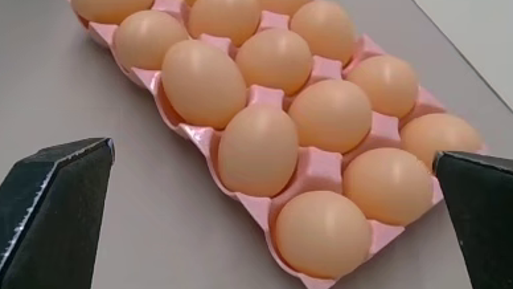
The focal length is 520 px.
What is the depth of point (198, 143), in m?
0.255
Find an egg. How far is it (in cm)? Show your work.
Pixel: (321, 233)
Edge pixels: (274, 234), (370, 234)
Apparent size = 370 − 274 = 96 px
True size ≈ 4.3 cm
Depth = focal length × true size ÷ apparent size = 520 × 4.3 ÷ 96 = 23.3 cm
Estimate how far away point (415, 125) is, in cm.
28.2
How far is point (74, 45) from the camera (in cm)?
33.0
